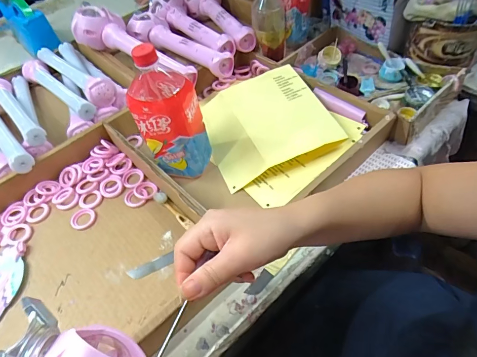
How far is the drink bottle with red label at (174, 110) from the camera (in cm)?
50.3
